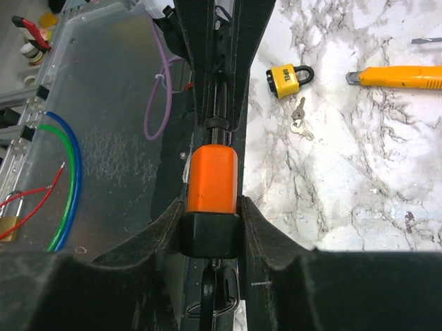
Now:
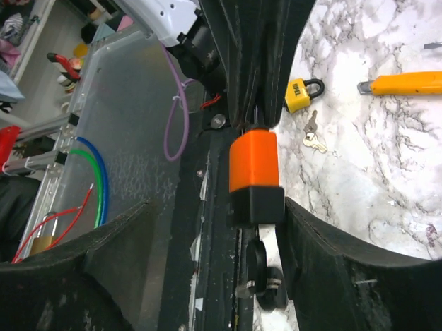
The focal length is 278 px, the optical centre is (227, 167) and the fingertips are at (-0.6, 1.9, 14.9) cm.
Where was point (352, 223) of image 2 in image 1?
[336, 209]
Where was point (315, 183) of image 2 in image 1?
[301, 169]
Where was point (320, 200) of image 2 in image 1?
[305, 186]
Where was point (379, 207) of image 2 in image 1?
[362, 195]
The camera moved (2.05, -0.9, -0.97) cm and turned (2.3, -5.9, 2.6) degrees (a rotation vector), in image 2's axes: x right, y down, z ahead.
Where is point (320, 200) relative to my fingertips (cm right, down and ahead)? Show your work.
Match in image 1: (305, 186)
Lens distortion: small
Corrected for the turn = (305, 186) rotated by (-2.3, 5.9, -2.6) degrees = (338, 194)
Shift in x = 338 - 320 = 18 px
Pixels from centre = 338 - 227 = 111 px
Depth = (focal length * move right - pixels from centre * move ahead) / shift = (278 * 2.05 - 111 * (-0.97)) / 18 = (569.9 - (-107.67)) / 18 = 677.57 / 18 = 37.6 cm
Right of the camera = (x - centre x) * depth / focal length = (320 - 227) * 37.6 / 278 = 12.6 cm
Down from the camera = (y - centre y) * depth / focal length = (200 - 167) * 37.6 / 278 = 4.5 cm
Offset = (right, down, depth) - fingertips = (12.6, 4.5, 37.6) - (-0.6, 1.9, 14.9) = (13.2, 2.6, 22.7) cm
If I closed now, would that point be between the fingertips? no
